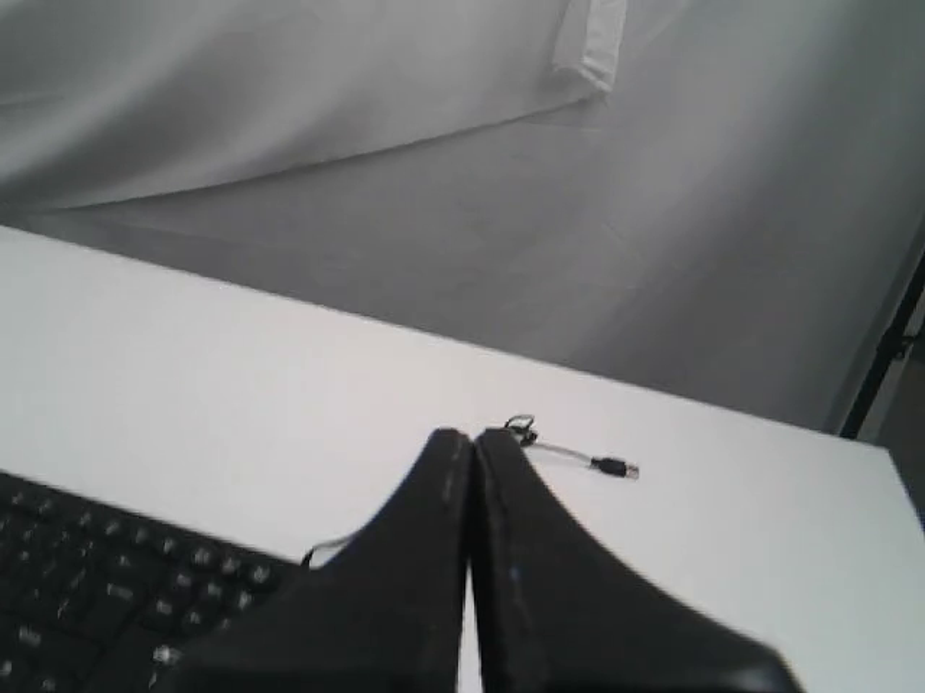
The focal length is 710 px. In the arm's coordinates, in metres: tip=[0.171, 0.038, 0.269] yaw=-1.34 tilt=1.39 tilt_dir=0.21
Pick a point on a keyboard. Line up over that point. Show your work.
Keyboard: pixel (107, 588)
Where the gripper would land: below the image
Error right in the image ≈ -0.162 m
Error up in the image ≈ 0.189 m
Image right, in the arm's axes = (cos(yaw), sin(yaw)) = (cos(-1.34), sin(-1.34)) = (0.229, -0.973)
Image up, in the arm's axes = (-sin(yaw), cos(yaw)) = (0.973, 0.229)
Move = error right * image right + error up * image up = -0.162 * (0.229, -0.973) + 0.189 * (0.973, 0.229) = (0.147, 0.201) m
Goal = tip + move = (0.171, 0.038) + (0.147, 0.201) = (0.318, 0.239) m
Distance to move = sqrt(0.147^2 + 0.201^2) = 0.249 m
Lined up already (within 0.02 m)? 0.249 >= 0.02, so no
